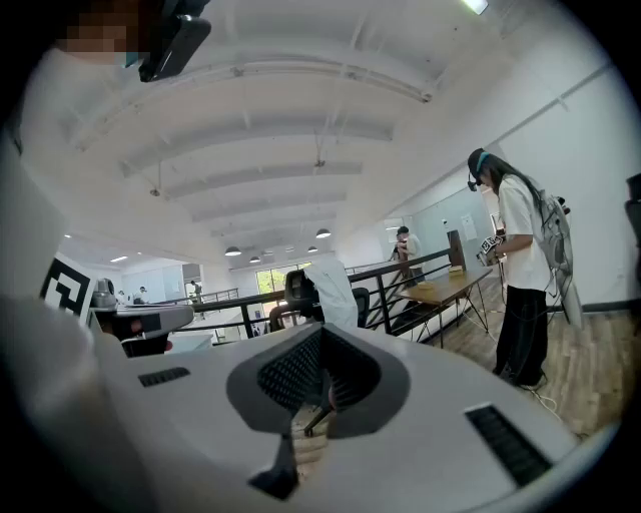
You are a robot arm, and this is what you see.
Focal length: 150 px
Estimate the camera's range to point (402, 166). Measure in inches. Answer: 107.2 in
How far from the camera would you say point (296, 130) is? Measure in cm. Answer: 233.0 cm
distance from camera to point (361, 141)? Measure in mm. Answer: 2713 mm
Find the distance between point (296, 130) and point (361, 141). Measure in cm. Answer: 133.3 cm
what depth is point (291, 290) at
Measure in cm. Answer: 73.9 cm
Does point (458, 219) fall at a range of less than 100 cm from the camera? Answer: No
